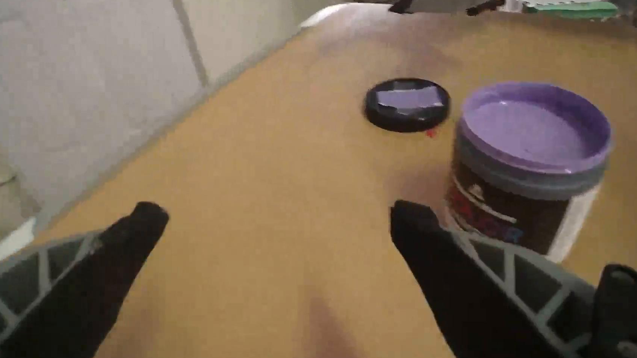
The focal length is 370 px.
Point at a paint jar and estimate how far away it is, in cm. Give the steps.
Pixel: (532, 144)
Opposite edges: (455, 138), (598, 189)
Apparent size = √((598 − 455)² + (189 − 138)²) = 152 px
Actual size ≈ 6.6 cm
Distance = focal length × actual size ÷ apparent size = 370 × 6.6 ÷ 152 = 16.1 cm
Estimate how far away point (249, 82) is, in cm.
40.3
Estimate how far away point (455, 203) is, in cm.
18.3
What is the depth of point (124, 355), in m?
0.18
